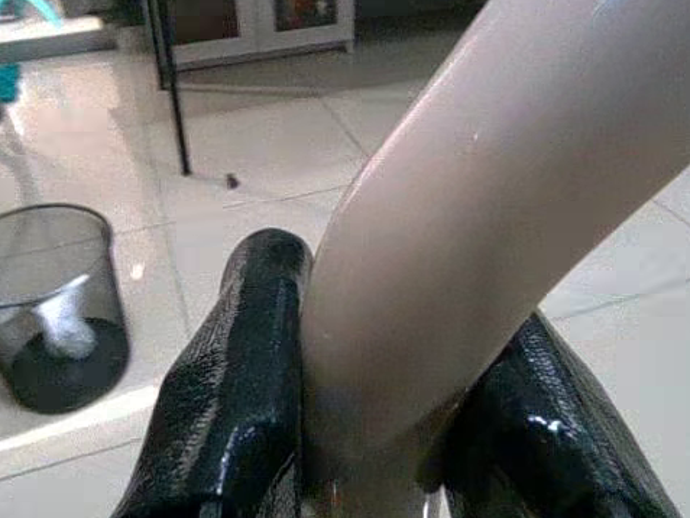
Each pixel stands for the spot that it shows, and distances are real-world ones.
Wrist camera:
What's the as-the-crow-flies distance from the point at (167, 61) to the point at (388, 146)?
125 cm
how far between the point at (57, 420) and the point at (559, 347)
92 cm
If I drew a straight line from the point at (81, 384) to the point at (70, 453), how long would it be?
9 cm
